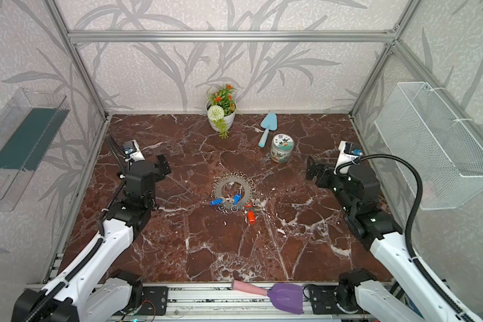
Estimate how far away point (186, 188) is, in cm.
98.9
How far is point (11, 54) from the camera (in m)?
0.734
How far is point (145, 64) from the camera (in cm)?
108.6
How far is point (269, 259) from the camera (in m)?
0.828
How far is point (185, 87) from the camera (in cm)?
118.1
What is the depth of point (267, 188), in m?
0.991
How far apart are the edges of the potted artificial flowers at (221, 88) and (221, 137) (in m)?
0.204
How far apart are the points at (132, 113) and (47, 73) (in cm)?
41.5
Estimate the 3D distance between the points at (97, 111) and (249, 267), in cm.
94.1
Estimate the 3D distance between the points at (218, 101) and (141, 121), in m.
0.386
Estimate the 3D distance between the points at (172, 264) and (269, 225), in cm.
34.0
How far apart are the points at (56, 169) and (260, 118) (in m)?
0.847
